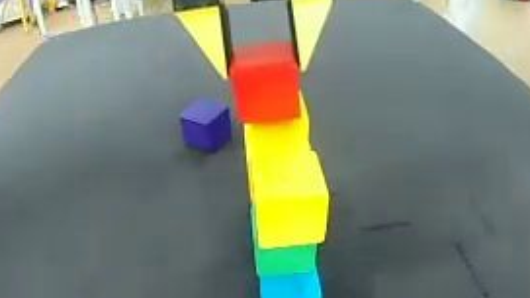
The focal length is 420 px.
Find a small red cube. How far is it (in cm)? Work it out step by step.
Pixel: (265, 85)
Edges: (261, 44), (272, 124)
Apparent span = √((272 − 261)² + (124 − 44)²) = 81 px
Actual span ≈ 3.9 cm
Depth = focal length × actual span / apparent span = 420 × 3.9 / 81 = 20.2 cm
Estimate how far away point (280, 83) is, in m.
0.19
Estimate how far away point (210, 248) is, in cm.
26.5
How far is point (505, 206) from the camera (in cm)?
27.7
